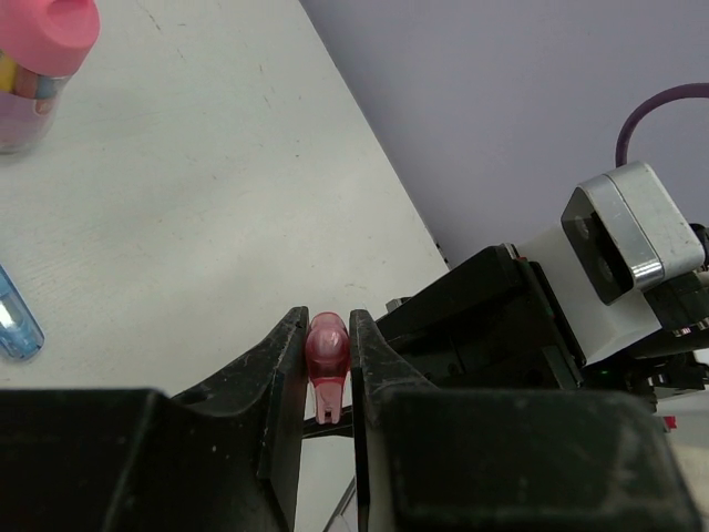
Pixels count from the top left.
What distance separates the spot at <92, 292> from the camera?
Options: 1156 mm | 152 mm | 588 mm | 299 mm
299 mm
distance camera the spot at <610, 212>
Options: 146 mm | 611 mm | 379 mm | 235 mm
146 mm
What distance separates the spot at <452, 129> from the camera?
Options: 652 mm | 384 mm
652 mm
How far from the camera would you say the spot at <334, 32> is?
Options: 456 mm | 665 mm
665 mm
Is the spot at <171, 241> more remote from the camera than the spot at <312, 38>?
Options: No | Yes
No
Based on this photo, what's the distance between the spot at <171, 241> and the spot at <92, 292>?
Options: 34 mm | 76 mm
76 mm
